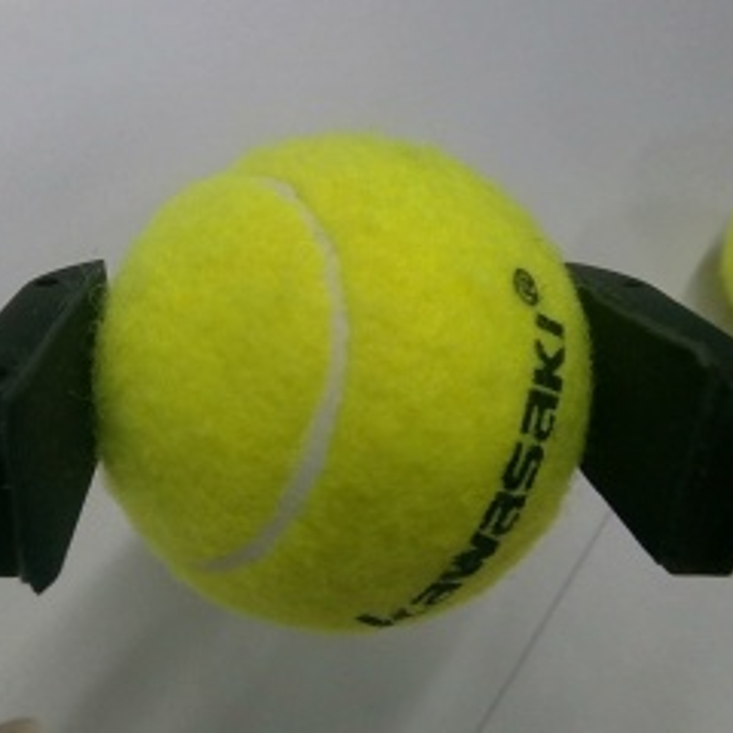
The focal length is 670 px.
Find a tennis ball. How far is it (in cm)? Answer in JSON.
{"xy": [343, 355], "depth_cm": 5.8}
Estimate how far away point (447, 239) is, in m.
0.062
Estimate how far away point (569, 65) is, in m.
0.233
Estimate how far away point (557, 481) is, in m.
0.069
